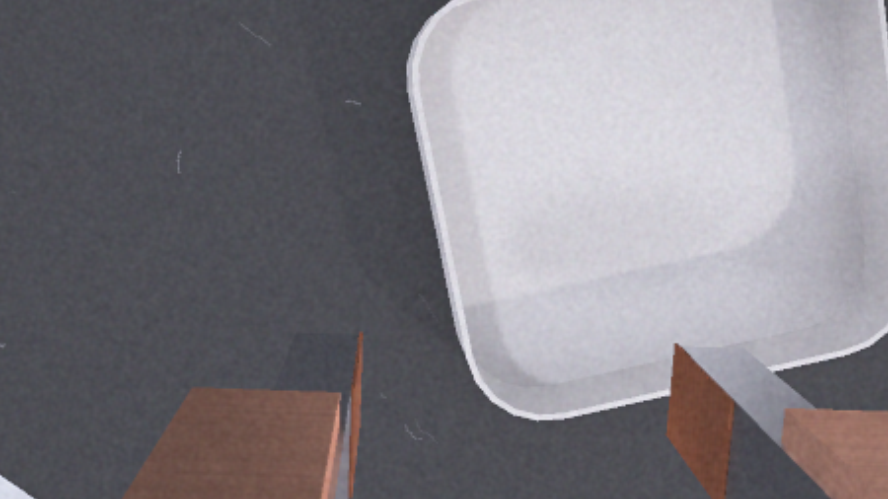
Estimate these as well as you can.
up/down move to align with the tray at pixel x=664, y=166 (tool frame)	up 31 mm
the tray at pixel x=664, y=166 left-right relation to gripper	right
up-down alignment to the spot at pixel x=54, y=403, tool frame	down 56 mm
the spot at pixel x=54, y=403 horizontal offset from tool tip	left 153 mm
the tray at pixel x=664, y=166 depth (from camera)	270 mm
